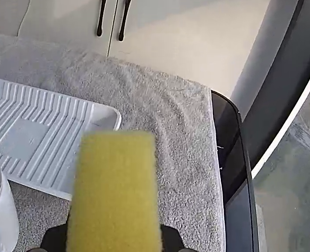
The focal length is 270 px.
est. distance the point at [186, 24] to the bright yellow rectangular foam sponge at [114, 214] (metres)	0.676
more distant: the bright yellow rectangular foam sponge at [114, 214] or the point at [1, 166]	point at [1, 166]
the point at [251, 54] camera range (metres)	0.701
